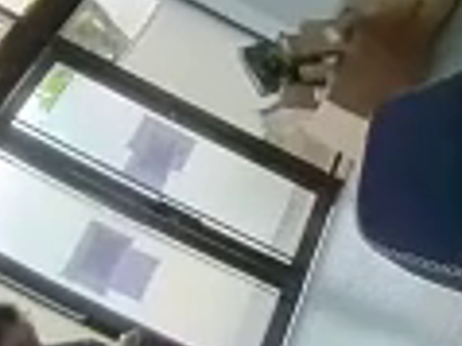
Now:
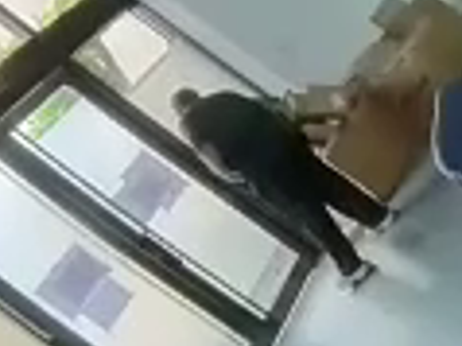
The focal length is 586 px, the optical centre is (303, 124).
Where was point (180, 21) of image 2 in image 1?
out of view
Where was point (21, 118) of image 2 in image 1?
[20, 105]
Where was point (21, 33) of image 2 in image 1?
[4, 18]
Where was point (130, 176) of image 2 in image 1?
[137, 145]
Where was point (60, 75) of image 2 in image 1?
[50, 54]
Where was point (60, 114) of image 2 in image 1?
[57, 93]
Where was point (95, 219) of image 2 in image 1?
[108, 193]
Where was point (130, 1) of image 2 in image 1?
out of view
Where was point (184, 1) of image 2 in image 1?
out of view
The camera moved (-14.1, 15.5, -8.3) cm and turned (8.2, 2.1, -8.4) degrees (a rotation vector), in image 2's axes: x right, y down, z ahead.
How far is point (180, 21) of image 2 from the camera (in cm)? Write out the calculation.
Match in image 1: out of view, so can't triangulate
Depth ≈ 463.7 cm
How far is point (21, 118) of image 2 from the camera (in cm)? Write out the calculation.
Match in image 1: (20, 105)
Lens distortion: too large to triangulate
Depth ≈ 382.8 cm
